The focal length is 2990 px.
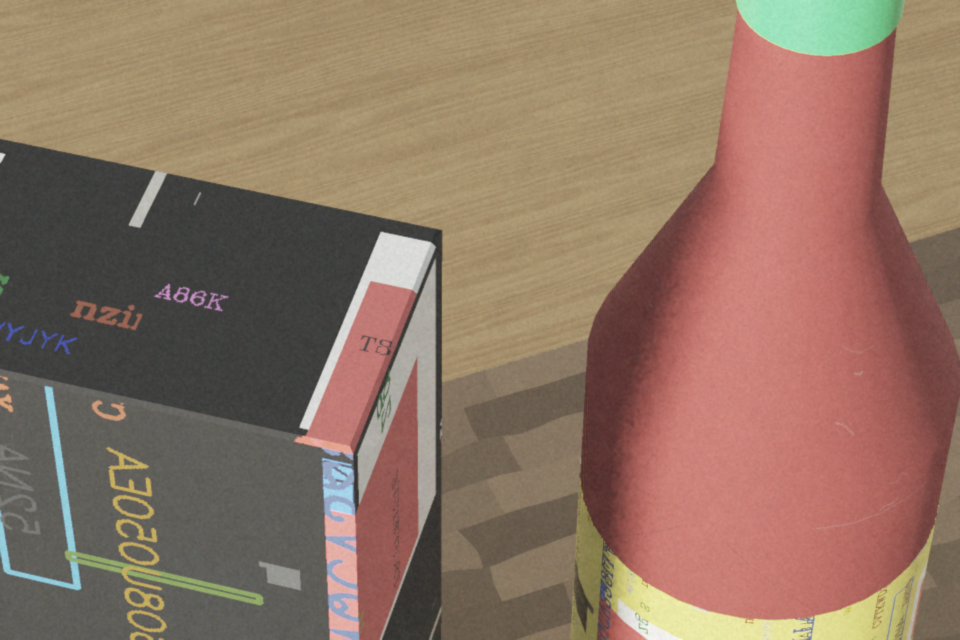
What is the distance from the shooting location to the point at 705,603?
0.607m

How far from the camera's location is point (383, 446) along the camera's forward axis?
0.488m

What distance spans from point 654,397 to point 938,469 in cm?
6.3

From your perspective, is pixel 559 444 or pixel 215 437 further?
pixel 559 444

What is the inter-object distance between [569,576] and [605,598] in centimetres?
17.1

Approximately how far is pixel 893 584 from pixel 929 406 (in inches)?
1.83

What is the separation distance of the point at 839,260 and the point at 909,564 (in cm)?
8.6

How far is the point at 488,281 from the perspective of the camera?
2.174 meters

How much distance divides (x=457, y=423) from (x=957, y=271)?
15.9 cm

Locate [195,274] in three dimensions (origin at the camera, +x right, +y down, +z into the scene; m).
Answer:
(-0.047, -0.007, 0.490)

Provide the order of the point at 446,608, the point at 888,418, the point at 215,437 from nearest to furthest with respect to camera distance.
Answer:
the point at 215,437, the point at 888,418, the point at 446,608

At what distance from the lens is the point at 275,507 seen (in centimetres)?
48.1

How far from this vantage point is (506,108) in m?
2.297

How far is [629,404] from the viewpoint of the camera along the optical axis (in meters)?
0.589

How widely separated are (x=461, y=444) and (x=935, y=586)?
0.136 meters

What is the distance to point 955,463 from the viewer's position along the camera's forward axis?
0.831m

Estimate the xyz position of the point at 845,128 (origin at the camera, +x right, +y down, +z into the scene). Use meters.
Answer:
(0.066, -0.034, 0.539)

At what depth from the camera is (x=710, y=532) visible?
23.25 inches

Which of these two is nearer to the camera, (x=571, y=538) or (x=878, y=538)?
(x=878, y=538)

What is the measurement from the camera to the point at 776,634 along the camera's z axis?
0.611 m

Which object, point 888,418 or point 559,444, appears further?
point 559,444

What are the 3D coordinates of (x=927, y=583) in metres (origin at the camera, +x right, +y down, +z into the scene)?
(0.120, 0.071, 0.803)

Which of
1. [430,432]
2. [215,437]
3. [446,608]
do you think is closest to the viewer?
[215,437]
